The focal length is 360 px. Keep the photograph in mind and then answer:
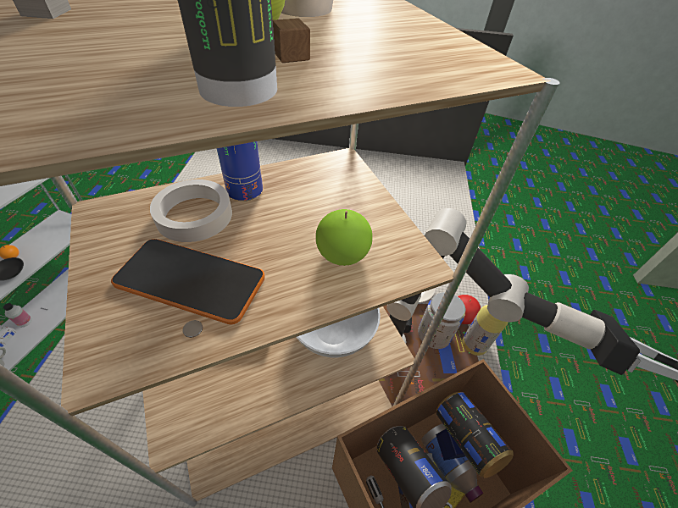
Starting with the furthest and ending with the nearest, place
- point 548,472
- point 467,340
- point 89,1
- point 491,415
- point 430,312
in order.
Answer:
1. point 467,340
2. point 430,312
3. point 491,415
4. point 548,472
5. point 89,1

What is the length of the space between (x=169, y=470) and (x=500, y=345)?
1464 millimetres

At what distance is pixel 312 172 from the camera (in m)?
0.581

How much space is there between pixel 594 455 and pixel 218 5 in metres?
1.843

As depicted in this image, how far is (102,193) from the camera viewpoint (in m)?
2.263

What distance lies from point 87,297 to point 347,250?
0.963ft

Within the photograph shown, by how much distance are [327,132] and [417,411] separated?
113.2 cm

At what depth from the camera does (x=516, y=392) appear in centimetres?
155.5

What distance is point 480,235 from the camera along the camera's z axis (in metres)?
0.389

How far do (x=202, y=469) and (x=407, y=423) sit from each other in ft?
1.356

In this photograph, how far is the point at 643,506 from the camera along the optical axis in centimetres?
130.0

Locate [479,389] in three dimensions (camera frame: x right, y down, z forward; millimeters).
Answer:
(270, 262, 703)

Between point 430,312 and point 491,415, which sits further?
point 430,312

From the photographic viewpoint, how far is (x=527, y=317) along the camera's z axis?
597 millimetres

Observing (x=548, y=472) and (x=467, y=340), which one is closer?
(x=548, y=472)

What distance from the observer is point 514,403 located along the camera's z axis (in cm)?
62.2

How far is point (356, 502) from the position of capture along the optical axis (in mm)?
598

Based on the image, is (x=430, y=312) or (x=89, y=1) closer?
(x=89, y=1)

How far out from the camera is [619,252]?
215.5 cm

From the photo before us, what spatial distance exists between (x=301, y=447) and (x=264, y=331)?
1.569ft

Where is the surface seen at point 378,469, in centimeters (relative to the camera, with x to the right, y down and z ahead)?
(7.9, 43.3, 73.2)

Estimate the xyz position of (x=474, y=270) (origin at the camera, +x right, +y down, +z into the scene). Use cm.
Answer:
(21.9, 2.7, 59.1)

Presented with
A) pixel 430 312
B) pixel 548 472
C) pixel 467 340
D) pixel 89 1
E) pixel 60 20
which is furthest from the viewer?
pixel 467 340
